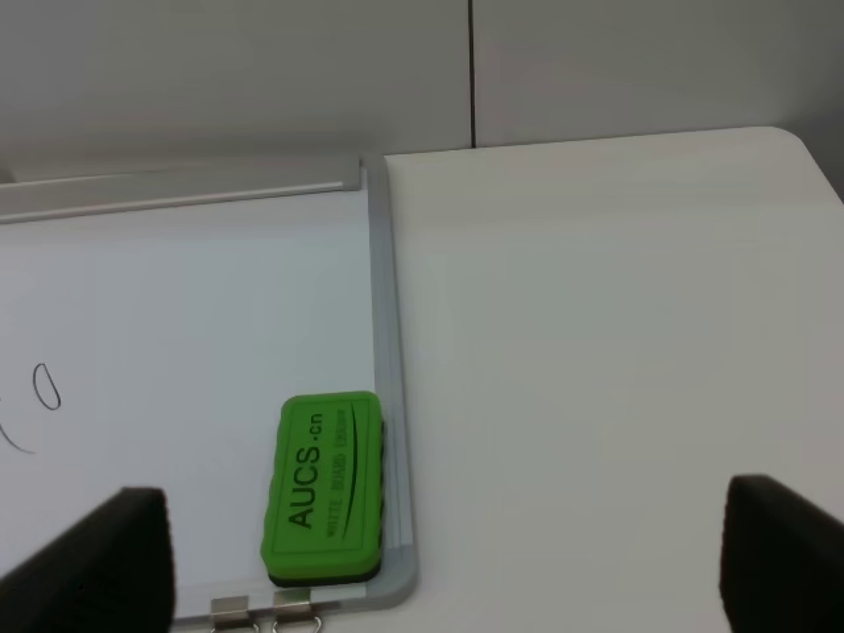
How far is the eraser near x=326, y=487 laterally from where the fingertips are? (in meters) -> 0.046 meters left
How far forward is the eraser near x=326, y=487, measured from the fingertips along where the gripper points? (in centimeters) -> 25.2 centimeters
